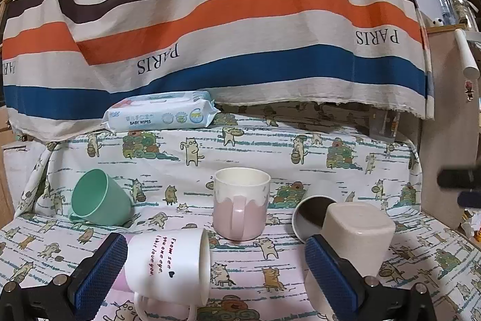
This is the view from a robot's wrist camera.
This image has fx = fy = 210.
Query: Does a 12 cm opening suffice to grasp the mug at x=241, y=190 across its width? Write 1 for yes and 0 for no.
Result: 1
Query: What's the distance from my viewpoint to the mug at x=241, y=190? Use a full sentence.
Result: Seen from the camera, the mug at x=241, y=190 lies at a depth of 27.1 cm.
